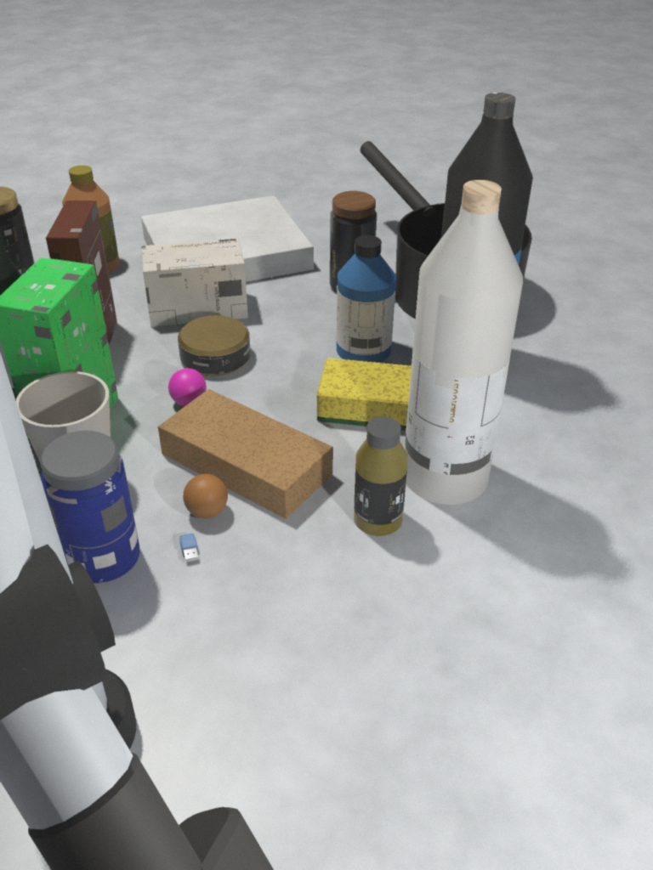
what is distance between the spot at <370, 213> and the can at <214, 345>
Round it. 27 centimetres
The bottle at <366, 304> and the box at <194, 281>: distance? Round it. 23 centimetres
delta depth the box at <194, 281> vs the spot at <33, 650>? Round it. 73 centimetres
